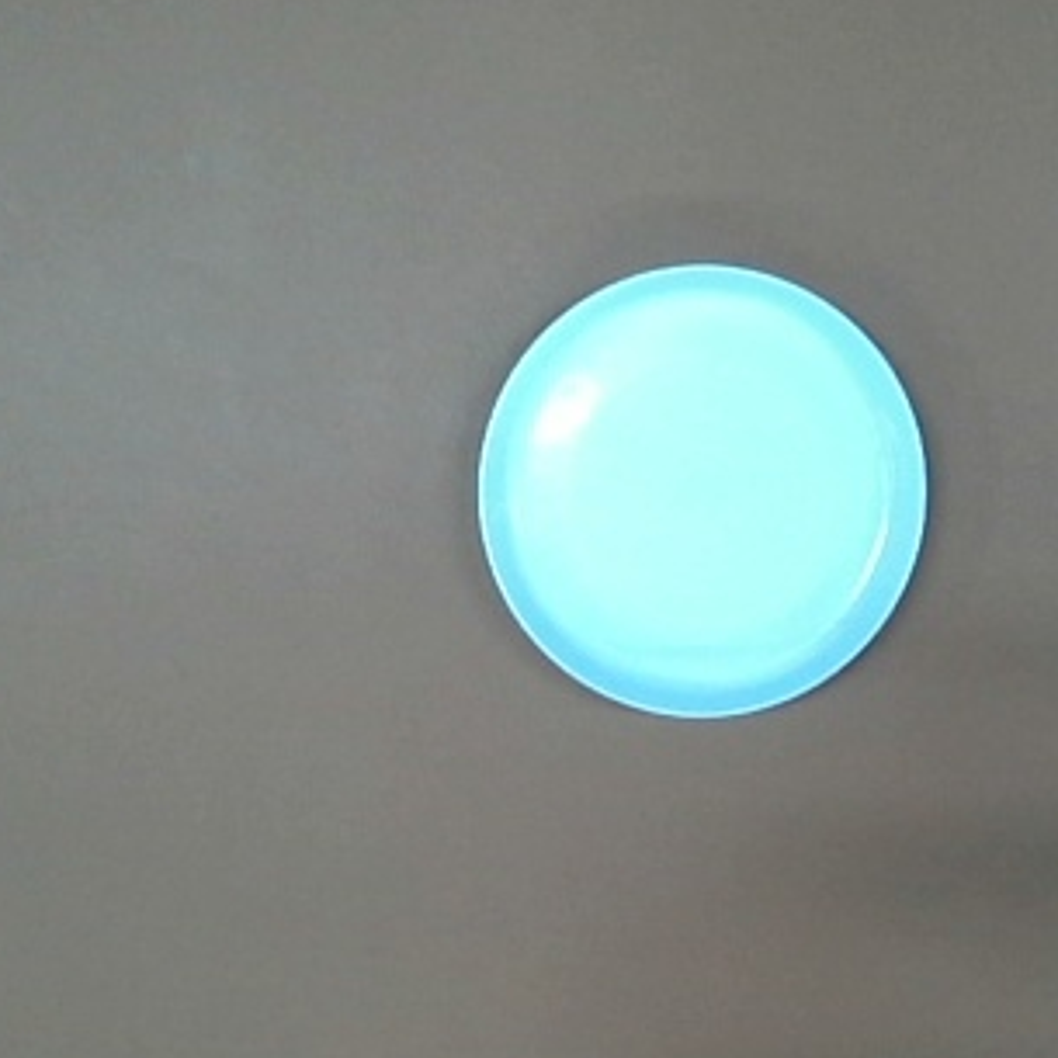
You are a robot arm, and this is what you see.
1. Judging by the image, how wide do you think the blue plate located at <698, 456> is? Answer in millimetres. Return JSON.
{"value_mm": 186}
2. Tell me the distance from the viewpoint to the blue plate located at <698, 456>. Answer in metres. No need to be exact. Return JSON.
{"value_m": 0.57}
